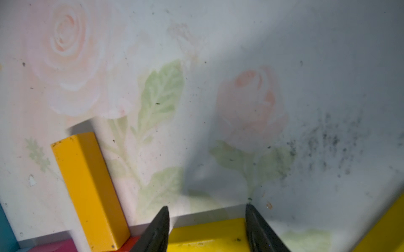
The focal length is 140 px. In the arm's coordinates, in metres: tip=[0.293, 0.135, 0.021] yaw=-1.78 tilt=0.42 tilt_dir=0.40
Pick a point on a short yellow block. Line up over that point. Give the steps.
Short yellow block: pixel (207, 232)
Going straight down, the gripper lands at: (211, 201)
Gap right in the picture ~ -0.002 m
Gap up in the picture ~ -0.017 m
Picture right, in the arm's axes = (cos(yaw), sin(yaw)) = (cos(-1.78), sin(-1.78)) = (-0.208, -0.978)
Picture up, in the arm's axes = (-sin(yaw), cos(yaw)) = (0.978, -0.208)
Move = gap right * picture right + gap up * picture up = -0.002 * (-0.208, -0.978) + (-0.017) * (0.978, -0.208) = (-0.016, 0.005) m
Target = tip + move = (0.293, 0.135) + (-0.016, 0.005) = (0.277, 0.140) m
Length of the move = sqrt((-0.016)**2 + 0.005**2) = 0.017 m
Lined up before moving (within 0.02 m)? 0.017 < 0.02, so yes
